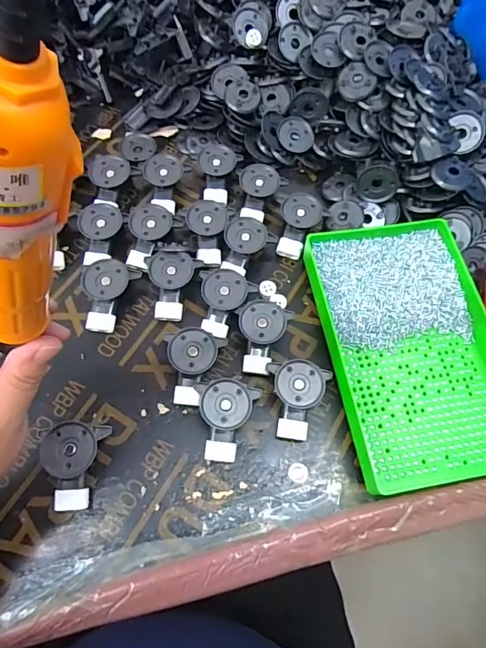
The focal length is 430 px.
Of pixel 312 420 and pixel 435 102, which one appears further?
pixel 435 102

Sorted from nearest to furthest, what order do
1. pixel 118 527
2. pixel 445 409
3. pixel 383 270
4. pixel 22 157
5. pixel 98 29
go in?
pixel 22 157 < pixel 118 527 < pixel 445 409 < pixel 383 270 < pixel 98 29

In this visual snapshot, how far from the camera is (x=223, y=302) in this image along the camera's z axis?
41.0 centimetres

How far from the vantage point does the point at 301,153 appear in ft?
1.647

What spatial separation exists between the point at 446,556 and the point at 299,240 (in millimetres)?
871

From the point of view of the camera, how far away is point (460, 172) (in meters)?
0.438

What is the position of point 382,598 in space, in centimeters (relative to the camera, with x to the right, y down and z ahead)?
(28.7, 56.6, 89.4)

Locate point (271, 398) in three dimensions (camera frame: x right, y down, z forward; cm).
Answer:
(2.7, 6.9, 40.2)

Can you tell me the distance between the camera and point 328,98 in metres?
0.500

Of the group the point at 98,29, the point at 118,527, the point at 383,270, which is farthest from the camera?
the point at 98,29

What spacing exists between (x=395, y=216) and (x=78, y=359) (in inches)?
14.49

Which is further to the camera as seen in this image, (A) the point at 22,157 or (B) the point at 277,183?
(B) the point at 277,183

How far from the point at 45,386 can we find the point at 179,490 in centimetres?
15.3

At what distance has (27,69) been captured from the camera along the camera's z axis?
0.107 meters

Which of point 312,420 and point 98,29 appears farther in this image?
point 98,29

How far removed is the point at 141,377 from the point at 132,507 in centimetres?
11.1

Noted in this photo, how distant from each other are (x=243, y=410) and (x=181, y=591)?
0.143 m

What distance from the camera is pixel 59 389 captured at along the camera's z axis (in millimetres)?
392

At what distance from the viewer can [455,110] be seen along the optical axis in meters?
0.460

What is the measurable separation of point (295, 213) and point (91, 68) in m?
0.298

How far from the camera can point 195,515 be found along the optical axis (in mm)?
356

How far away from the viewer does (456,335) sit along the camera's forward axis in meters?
0.419

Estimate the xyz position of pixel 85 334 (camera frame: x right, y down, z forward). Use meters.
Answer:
(-0.151, 0.011, 0.415)
